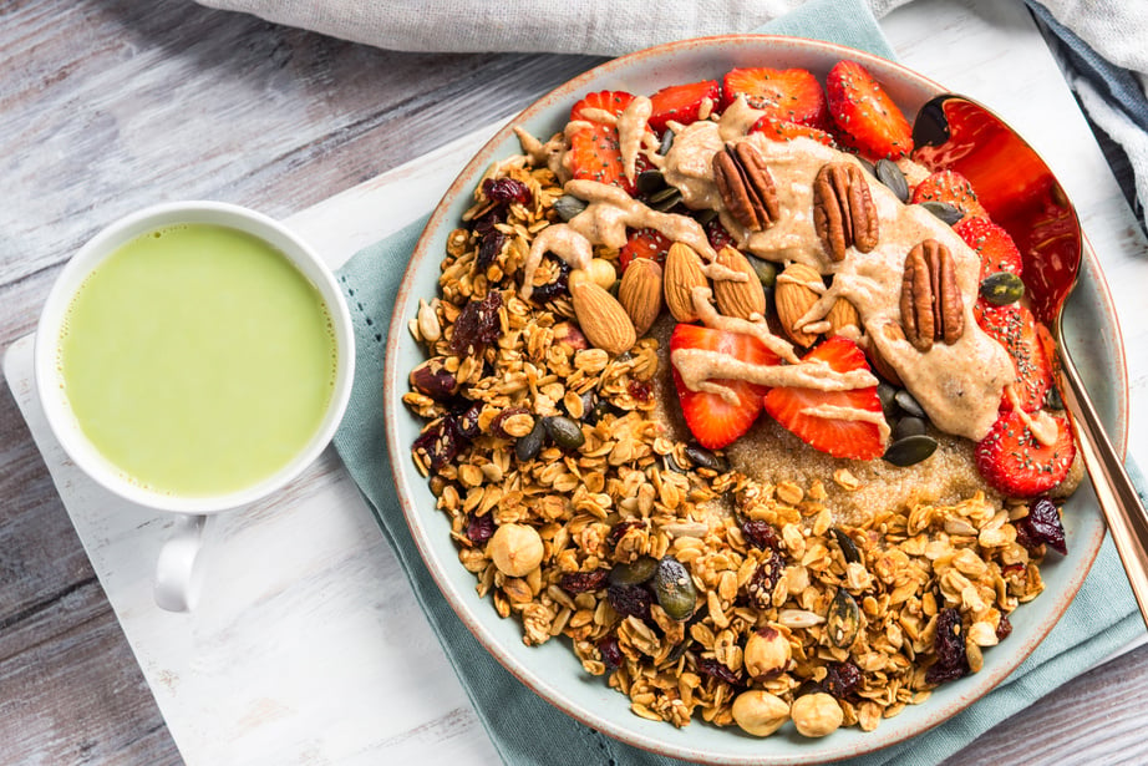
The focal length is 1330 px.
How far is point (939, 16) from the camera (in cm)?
39.0
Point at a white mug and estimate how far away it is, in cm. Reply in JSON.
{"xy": [108, 475], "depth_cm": 32.1}
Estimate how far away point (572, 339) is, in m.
0.344
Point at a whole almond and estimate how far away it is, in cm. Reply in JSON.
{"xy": [600, 315], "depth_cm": 33.9}
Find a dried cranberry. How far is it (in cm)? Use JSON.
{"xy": [949, 649], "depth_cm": 33.5}
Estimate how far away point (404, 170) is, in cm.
38.2
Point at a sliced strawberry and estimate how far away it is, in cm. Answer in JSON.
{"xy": [715, 406], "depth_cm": 34.0}
